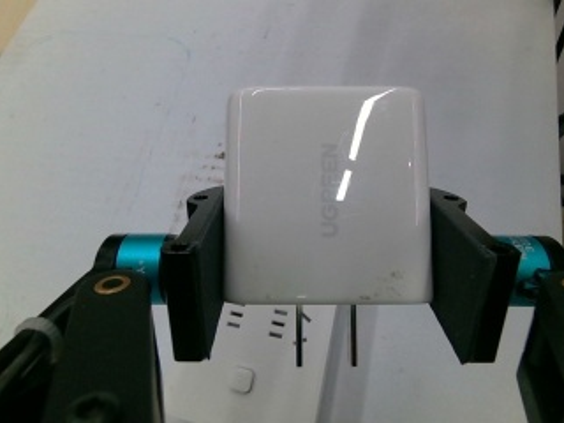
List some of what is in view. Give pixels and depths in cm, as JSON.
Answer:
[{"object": "white cube charger", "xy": [325, 200], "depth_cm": 9.1}]

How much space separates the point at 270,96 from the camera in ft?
0.31

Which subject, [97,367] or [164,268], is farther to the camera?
[164,268]

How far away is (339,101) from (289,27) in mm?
305

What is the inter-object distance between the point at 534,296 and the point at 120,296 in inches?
3.25

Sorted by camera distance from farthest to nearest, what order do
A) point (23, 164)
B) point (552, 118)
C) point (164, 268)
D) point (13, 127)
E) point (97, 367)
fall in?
point (13, 127)
point (23, 164)
point (552, 118)
point (164, 268)
point (97, 367)

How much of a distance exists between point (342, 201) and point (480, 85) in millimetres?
273

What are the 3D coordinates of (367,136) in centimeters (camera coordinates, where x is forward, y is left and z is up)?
(9.1, -2.0, 1.8)

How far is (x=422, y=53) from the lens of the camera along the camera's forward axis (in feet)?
1.06

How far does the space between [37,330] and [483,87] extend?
0.33 meters

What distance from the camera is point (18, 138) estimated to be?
13.57 inches

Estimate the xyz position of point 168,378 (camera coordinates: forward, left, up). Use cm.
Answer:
(20.9, 6.2, -9.1)

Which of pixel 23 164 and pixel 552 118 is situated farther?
pixel 23 164

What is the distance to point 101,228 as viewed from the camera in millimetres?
292

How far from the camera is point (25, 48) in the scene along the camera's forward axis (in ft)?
1.30

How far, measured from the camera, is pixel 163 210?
291mm

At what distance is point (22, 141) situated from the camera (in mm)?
342

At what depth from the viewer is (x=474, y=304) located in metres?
0.07
